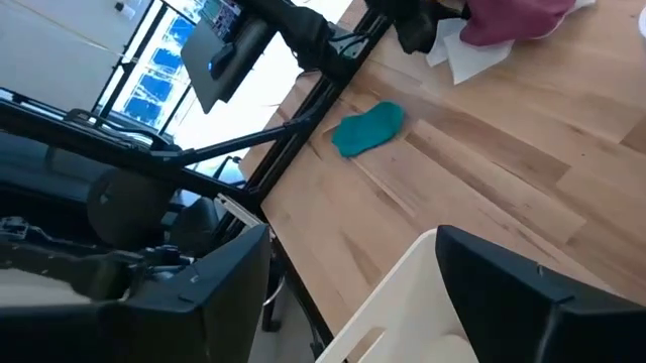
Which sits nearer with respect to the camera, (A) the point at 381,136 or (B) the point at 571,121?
(B) the point at 571,121

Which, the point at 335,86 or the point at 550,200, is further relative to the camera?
the point at 335,86

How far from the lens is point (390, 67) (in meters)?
0.649

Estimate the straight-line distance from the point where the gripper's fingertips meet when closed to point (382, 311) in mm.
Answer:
198

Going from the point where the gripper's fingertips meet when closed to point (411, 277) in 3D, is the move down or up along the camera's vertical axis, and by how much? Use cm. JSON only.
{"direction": "down", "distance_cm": 6.2}

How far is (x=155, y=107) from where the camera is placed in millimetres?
3320

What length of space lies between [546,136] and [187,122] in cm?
367.5

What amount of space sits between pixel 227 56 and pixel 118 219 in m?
0.978

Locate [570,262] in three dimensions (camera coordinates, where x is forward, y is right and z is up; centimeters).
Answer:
(35.8, 26.7, -9.0)

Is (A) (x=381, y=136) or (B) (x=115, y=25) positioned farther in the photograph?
(B) (x=115, y=25)

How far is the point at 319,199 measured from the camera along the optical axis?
0.657 m

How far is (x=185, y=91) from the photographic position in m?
3.358

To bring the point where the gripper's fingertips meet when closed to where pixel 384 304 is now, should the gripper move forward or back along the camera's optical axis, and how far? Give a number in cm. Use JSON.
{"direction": "forward", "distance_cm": 16.7}

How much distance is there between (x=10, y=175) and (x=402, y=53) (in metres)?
2.390

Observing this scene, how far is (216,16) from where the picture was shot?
1179 mm

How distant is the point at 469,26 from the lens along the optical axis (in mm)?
494

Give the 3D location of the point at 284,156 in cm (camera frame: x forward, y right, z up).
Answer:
(75.9, -10.4, 5.7)

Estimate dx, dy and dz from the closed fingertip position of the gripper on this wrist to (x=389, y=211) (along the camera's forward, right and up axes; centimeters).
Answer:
(42.8, 8.8, -3.0)

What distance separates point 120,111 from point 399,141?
345.5cm

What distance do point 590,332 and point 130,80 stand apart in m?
3.721

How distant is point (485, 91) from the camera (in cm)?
49.4

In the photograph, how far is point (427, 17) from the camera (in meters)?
0.478

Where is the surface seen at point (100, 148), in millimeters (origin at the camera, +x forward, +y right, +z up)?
(540, -381, 55)

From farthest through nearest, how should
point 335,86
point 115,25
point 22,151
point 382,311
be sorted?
point 115,25, point 22,151, point 335,86, point 382,311

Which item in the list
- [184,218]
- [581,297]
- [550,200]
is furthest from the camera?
[184,218]

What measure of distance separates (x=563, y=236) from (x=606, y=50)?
0.786 ft

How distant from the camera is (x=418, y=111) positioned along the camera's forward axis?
0.566m
